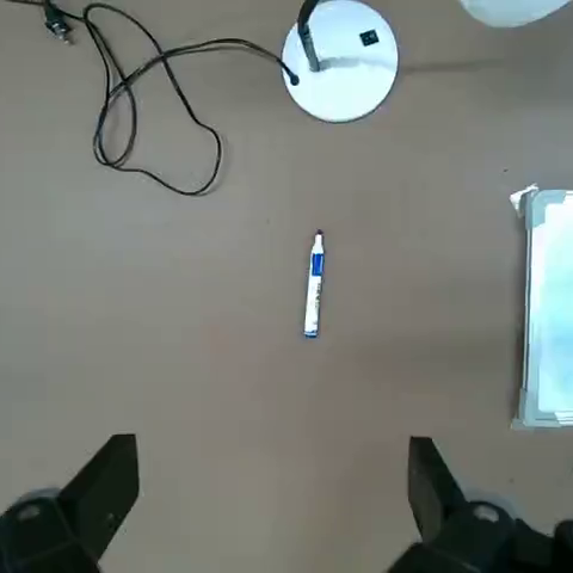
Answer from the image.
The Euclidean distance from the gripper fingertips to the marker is 44 centimetres.
